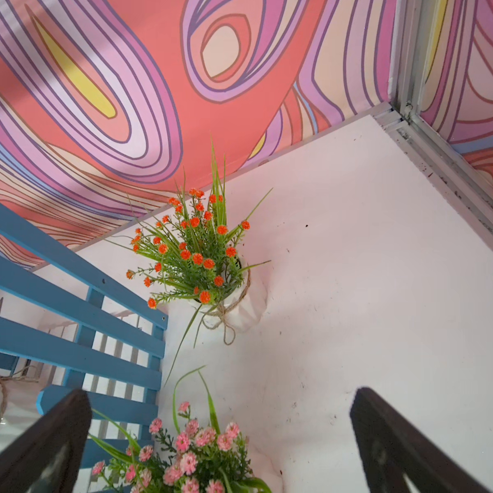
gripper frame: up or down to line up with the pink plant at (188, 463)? You'd move down.
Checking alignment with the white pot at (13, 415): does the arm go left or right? That's left.
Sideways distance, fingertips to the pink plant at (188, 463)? It comes to 2.3 cm to the left.
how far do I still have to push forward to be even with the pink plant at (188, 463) Estimated 3.8 cm.
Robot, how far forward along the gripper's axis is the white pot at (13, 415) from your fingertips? About 16.4 cm.
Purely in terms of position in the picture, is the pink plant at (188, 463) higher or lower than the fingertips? In the picture, the pink plant at (188, 463) appears lower than the fingertips.
